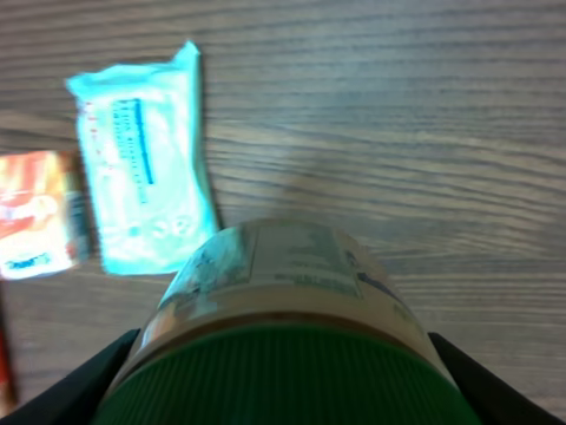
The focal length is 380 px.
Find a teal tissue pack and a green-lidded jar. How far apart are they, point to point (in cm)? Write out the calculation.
Teal tissue pack: at (139, 99), depth: about 21.4 cm
Green-lidded jar: at (283, 341), depth: about 6.2 cm
Gap across the image: about 11.8 cm
Depth gap = 21.4 - 6.2 = 15.2 cm
Total distance = sqrt(gap across the image^2 + depth gap^2) = sqrt(11.8^2 + 15.2^2) = 19.2 cm
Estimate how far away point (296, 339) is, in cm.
6.2
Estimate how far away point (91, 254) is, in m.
0.255
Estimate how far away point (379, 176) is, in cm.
23.7
